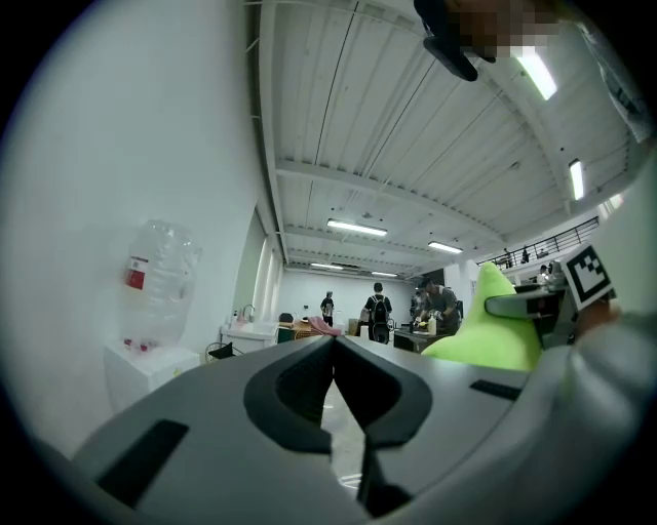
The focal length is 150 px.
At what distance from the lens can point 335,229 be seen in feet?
11.835

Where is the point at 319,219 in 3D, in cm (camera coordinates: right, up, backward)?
(-23.8, 90.4, -326.2)

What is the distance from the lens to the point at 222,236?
1147 mm

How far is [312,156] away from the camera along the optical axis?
1749 millimetres

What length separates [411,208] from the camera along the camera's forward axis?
2576 millimetres

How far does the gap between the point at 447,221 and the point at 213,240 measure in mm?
3859

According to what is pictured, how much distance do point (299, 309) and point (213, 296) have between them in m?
3.738

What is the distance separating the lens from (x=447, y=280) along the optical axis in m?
4.626

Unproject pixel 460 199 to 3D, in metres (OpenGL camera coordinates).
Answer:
(2.230, 1.077, -2.099)

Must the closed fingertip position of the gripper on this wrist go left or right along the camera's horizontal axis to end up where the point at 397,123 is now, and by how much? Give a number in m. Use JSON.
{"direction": "right", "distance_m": 0.684}

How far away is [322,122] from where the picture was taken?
129.8 cm

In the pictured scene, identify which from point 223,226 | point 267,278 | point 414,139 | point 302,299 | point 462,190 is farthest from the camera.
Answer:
point 302,299

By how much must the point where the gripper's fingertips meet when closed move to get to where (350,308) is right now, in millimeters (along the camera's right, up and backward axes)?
(635, -1462, -4788)

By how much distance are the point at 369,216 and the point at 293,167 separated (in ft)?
4.388

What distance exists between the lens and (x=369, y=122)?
125.6cm

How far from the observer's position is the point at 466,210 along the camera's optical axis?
2326mm

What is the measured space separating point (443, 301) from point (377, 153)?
2279 millimetres

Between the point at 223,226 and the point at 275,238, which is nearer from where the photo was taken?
the point at 223,226

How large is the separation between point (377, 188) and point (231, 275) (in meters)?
2.134

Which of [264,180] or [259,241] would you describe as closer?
[264,180]

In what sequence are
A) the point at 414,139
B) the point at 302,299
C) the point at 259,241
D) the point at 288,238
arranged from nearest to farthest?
the point at 414,139, the point at 259,241, the point at 288,238, the point at 302,299

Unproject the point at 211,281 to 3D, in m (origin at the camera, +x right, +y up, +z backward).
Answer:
(-0.942, -0.157, -1.048)

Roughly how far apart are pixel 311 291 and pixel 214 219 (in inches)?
158.44

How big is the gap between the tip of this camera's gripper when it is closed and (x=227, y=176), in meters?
1.461

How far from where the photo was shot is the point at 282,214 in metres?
3.123

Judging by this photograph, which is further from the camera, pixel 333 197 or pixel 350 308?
pixel 350 308

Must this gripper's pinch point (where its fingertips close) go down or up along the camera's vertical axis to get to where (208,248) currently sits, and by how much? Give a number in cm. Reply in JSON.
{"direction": "up", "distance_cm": 15.0}
